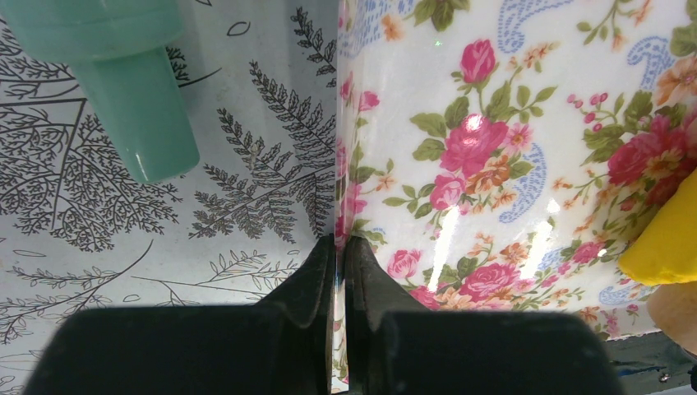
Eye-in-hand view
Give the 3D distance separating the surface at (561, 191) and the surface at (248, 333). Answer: ~6.3 inches
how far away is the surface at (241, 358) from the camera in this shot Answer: ~1.2 inches
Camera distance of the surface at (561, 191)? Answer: ~6.1 inches
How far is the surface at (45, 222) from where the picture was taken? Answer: ~4.8 inches
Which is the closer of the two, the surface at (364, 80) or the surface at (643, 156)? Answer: The surface at (364, 80)
